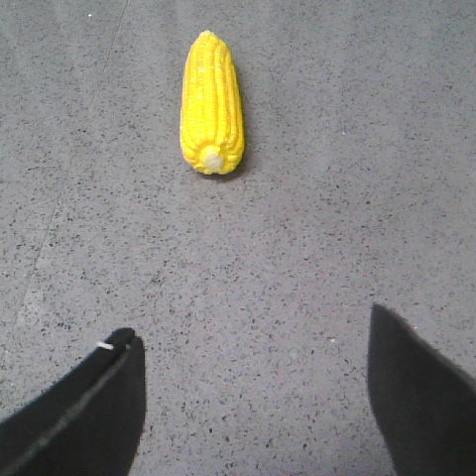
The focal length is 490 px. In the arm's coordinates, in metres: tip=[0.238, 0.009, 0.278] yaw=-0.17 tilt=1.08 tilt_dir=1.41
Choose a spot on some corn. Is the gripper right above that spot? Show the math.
Corn: pixel (211, 102)
Spot straight below the gripper: below the image
Offset right in the image: about -0.036 m
Offset up in the image: about 0.270 m
Image right, in the arm's axes = (cos(yaw), sin(yaw)) = (cos(-0.17), sin(-0.17)) = (0.986, -0.169)
Image up, in the arm's axes = (-sin(yaw), cos(yaw)) = (0.169, 0.986)
Move = offset right * image right + offset up * image up = -0.036 * (0.986, -0.169) + 0.270 * (0.169, 0.986) = (0.010, 0.272) m
Target = tip + move = (0.238, 0.009) + (0.010, 0.272) = (0.248, 0.281) m
Length of the move = sqrt(0.010^2 + 0.272^2) = 0.272 m
Lined up (within 0.02 m)? 0.272 >= 0.02, so no
